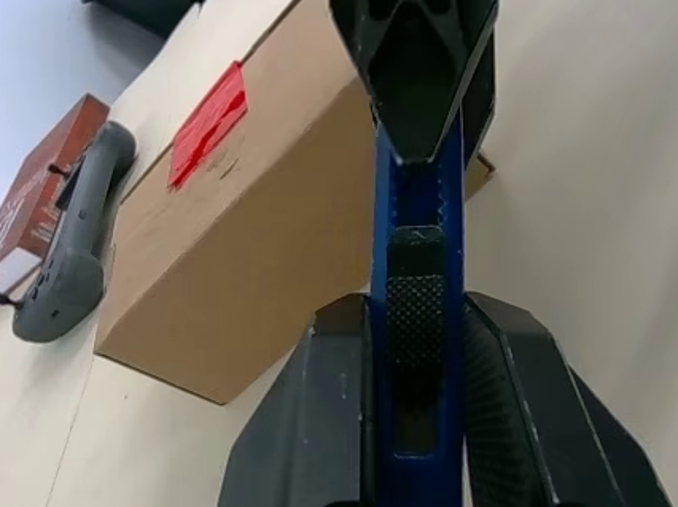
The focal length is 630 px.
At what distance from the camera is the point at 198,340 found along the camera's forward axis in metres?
0.258

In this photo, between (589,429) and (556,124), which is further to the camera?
(556,124)

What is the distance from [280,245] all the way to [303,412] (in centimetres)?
16.8

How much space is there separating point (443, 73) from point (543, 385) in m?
0.053

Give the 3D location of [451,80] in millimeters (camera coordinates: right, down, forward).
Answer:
(18, -27, 98)

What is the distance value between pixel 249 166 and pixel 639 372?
143 mm

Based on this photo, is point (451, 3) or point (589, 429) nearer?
point (589, 429)

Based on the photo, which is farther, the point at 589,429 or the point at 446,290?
the point at 446,290

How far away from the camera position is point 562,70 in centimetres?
24.8

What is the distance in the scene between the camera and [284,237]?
0.230 metres

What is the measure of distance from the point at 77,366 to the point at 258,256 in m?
0.355

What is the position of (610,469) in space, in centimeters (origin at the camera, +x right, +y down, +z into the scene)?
(2.7, 2.1, 6.0)

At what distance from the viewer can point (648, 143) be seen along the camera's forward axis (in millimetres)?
195

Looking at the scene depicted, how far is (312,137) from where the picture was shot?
0.672ft

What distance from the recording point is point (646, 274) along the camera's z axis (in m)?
0.169

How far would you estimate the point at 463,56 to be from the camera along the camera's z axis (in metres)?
0.097

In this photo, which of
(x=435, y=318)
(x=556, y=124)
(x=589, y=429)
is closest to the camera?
(x=589, y=429)

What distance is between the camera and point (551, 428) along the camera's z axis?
62 millimetres

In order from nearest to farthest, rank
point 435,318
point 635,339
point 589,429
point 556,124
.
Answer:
point 589,429, point 435,318, point 635,339, point 556,124

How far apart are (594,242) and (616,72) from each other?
76mm

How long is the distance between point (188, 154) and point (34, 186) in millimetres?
494

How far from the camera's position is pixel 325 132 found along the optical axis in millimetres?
204

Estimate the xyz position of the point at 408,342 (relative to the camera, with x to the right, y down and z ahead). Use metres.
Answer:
(0.010, 0.013, 0.089)
